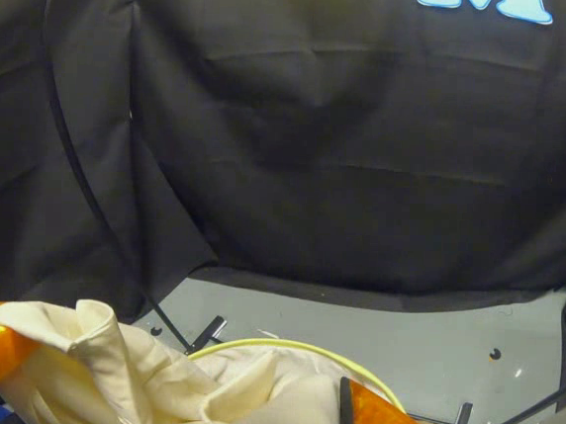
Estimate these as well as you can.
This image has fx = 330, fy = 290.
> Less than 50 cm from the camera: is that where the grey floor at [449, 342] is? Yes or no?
No.
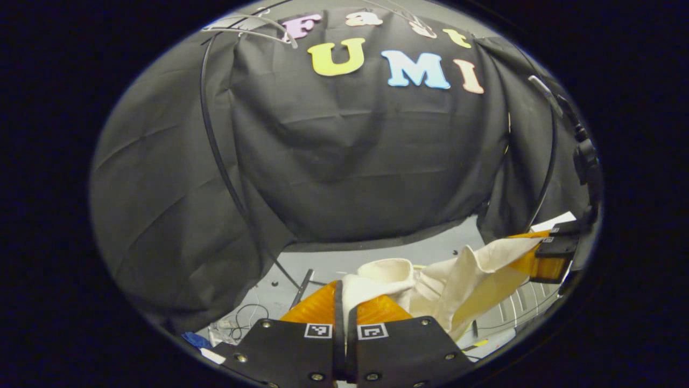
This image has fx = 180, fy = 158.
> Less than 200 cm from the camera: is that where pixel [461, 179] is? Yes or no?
Yes.
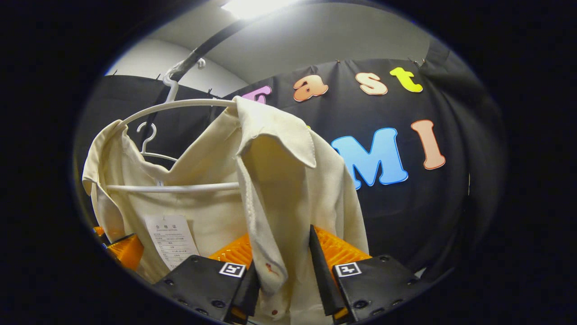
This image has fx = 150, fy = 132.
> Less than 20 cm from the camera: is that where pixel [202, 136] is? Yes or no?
Yes.
